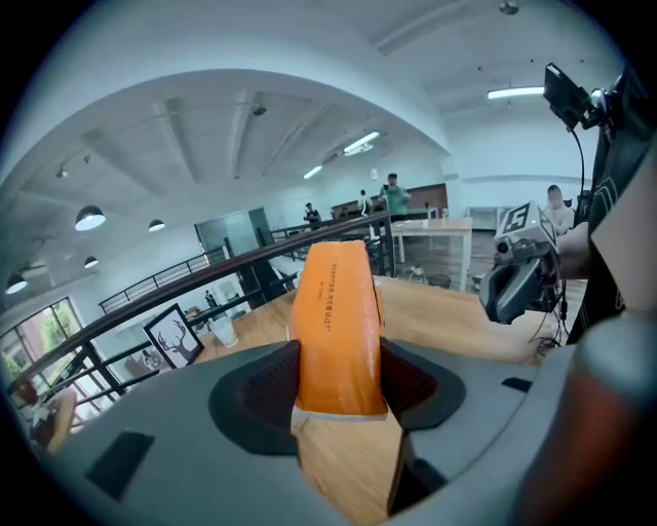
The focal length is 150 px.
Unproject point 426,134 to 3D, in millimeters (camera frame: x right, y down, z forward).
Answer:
(1587, -2188, 1934)

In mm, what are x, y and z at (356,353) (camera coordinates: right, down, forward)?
(14, 52, 81)

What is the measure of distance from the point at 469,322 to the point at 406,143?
5.240 m

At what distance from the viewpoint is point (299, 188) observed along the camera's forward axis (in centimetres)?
589.5

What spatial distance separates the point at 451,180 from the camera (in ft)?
10.893

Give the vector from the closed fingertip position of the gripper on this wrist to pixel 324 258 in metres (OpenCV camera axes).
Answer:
(-0.014, -0.057, 0.014)

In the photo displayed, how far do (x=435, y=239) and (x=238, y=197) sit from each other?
6442 millimetres

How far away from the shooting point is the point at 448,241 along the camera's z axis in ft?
10.855

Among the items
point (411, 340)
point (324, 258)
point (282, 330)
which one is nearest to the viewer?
point (324, 258)

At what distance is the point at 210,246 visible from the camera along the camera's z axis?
14.827 feet

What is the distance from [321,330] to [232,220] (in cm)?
608.3

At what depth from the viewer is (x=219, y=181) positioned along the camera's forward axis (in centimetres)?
433.4

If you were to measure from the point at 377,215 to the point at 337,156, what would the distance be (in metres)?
4.192

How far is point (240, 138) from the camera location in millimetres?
2846

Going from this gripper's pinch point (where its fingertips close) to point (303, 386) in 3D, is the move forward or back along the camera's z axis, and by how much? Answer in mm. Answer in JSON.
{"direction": "back", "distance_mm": 30}

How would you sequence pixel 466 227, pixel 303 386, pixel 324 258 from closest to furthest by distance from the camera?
pixel 303 386
pixel 324 258
pixel 466 227

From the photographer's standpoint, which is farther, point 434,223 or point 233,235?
point 233,235

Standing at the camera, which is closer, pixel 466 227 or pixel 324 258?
pixel 324 258

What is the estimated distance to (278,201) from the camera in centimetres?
565.5

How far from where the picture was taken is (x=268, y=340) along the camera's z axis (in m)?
0.473

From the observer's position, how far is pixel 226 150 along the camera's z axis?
3231 mm

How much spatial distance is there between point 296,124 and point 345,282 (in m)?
4.710

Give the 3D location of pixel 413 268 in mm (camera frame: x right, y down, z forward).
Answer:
(1360, 95, 2453)

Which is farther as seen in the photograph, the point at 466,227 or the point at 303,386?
the point at 466,227

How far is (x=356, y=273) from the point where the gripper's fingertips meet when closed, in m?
0.047

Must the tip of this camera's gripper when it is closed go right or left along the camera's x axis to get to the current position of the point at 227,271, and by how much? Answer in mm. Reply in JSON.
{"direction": "left", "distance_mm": 575}

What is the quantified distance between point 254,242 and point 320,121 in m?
4.405
